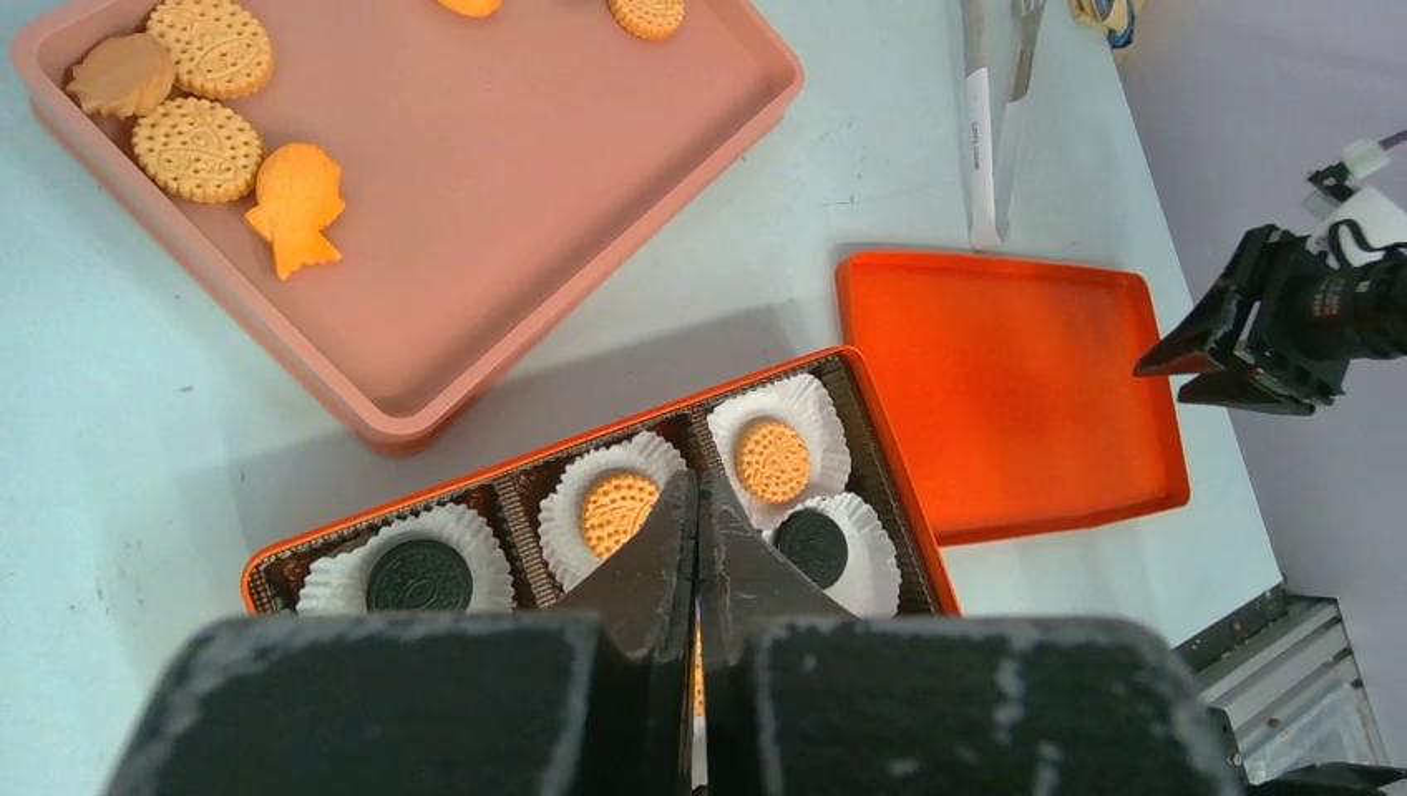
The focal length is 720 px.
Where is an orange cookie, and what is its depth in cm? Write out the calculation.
Pixel: (775, 460)
Opposite edges: (773, 420), (773, 504)
Size in the image = 504 - 420 = 84 px
Actual size: about 4.9 cm
Distance = focal length * actual size / size in the image = 720 * 4.9 / 84 = 42.0 cm
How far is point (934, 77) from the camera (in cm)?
56.1
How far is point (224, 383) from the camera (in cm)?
32.3
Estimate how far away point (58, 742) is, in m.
0.278
